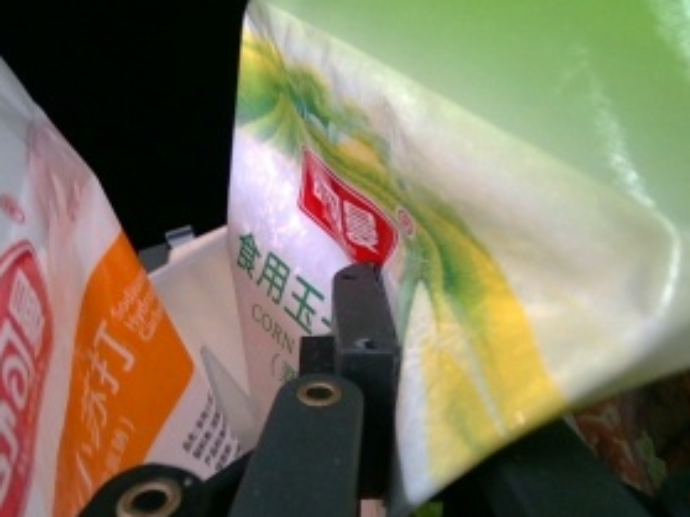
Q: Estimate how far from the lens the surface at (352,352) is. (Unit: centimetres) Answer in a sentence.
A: The depth at the surface at (352,352) is 8.0 cm.
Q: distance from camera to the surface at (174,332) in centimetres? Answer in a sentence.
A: The estimated depth of the surface at (174,332) from the camera is 14.1 cm.
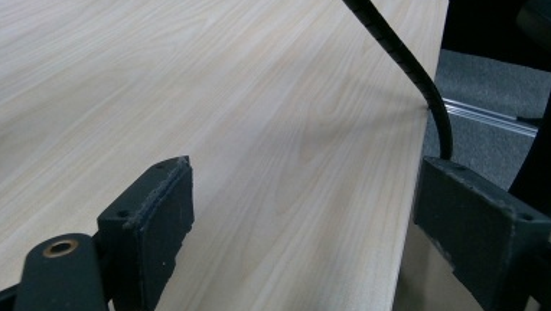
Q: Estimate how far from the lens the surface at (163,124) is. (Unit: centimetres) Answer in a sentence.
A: The depth at the surface at (163,124) is 22.2 cm.
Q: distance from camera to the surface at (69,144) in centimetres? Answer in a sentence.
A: The estimated depth of the surface at (69,144) from the camera is 20.7 cm.
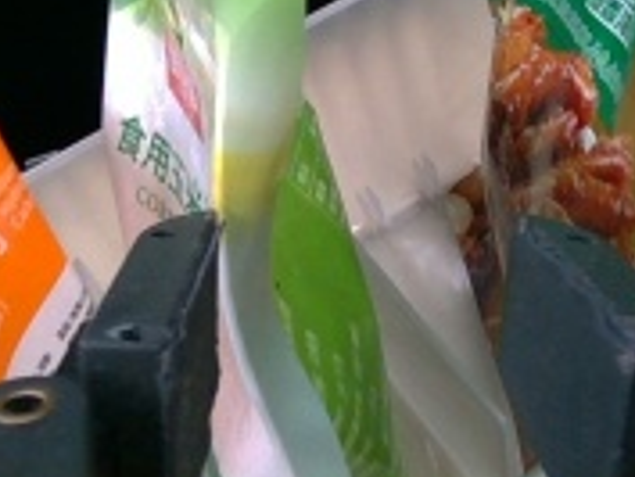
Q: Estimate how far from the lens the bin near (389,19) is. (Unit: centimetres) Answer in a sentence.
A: The depth at the bin near (389,19) is 25.9 cm.
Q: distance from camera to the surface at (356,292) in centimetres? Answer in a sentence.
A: The estimated depth of the surface at (356,292) from the camera is 17.3 cm.
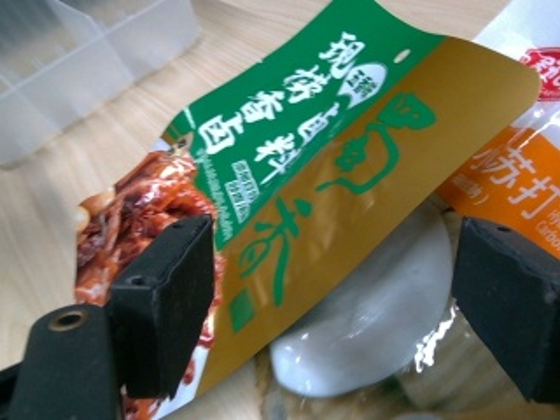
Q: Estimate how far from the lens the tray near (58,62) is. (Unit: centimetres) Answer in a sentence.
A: The depth at the tray near (58,62) is 29.3 cm.
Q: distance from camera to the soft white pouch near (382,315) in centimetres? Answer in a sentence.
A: The estimated depth of the soft white pouch near (382,315) from the camera is 12.3 cm.
